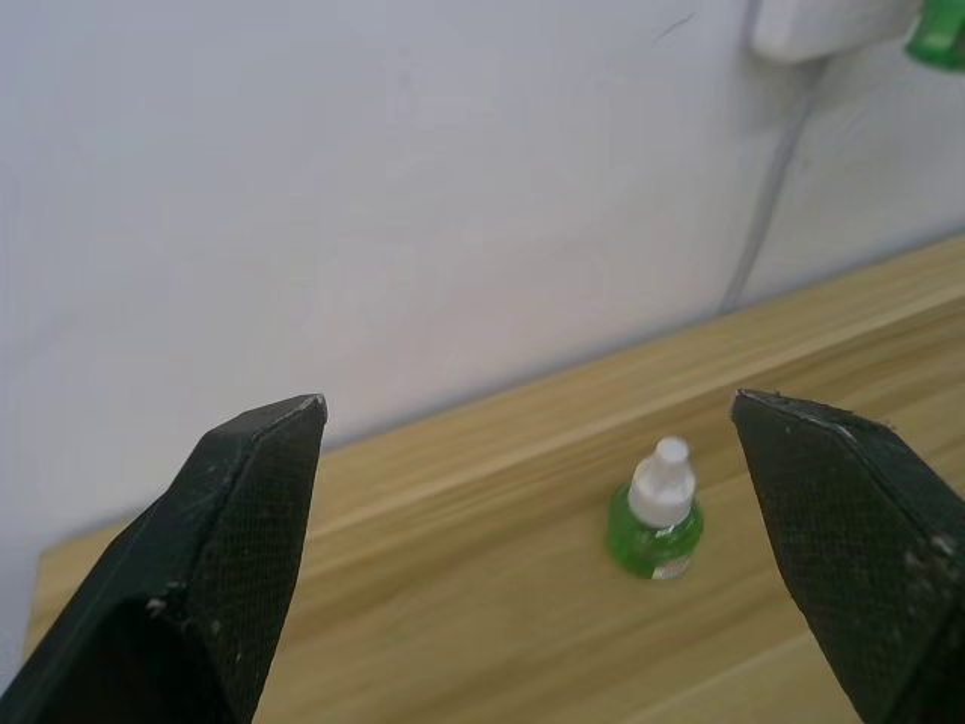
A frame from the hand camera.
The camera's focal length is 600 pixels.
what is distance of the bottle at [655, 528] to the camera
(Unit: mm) Its depth is about 282mm.
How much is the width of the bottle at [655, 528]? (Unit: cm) About 4.4cm across.
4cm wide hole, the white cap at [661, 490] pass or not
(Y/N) Y.
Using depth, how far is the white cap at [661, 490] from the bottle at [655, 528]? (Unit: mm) Around 24mm.
